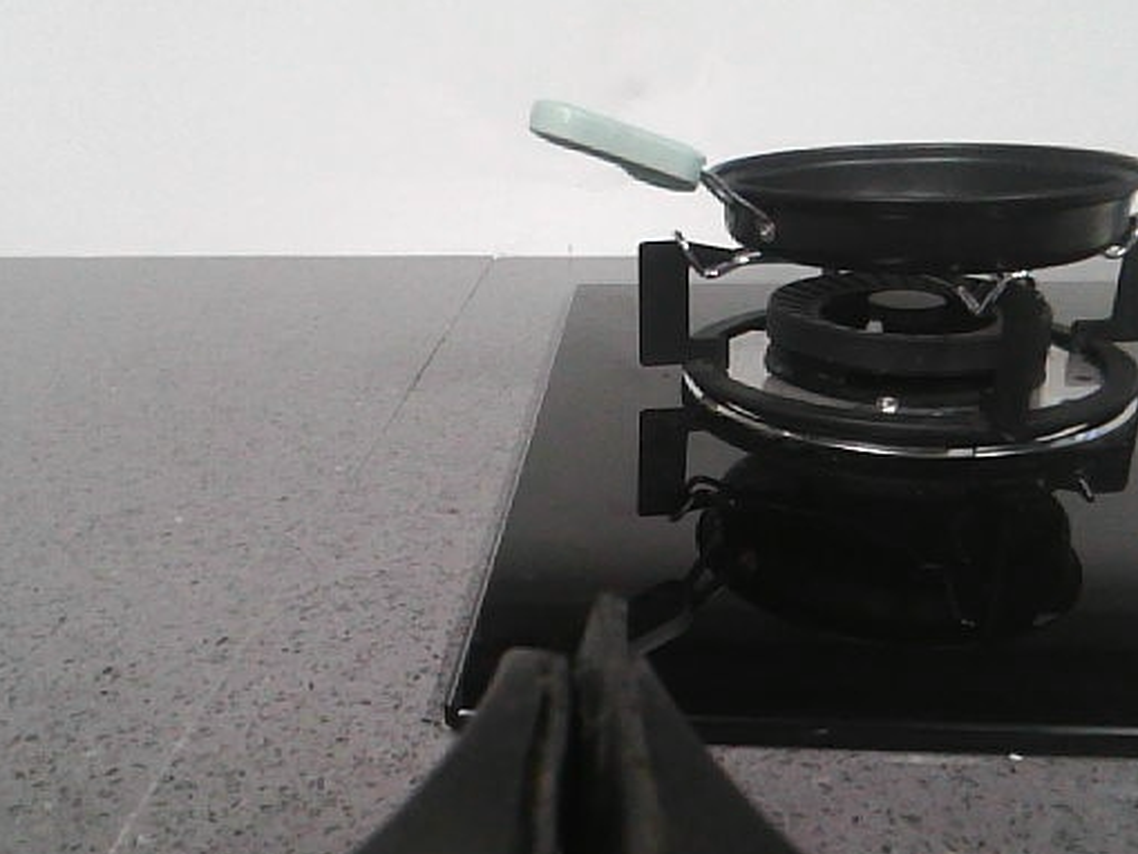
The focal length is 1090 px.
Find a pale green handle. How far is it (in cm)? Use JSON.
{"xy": [613, 144], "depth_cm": 37.2}
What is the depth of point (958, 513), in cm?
34.7
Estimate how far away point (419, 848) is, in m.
0.077
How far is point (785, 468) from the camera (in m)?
0.382
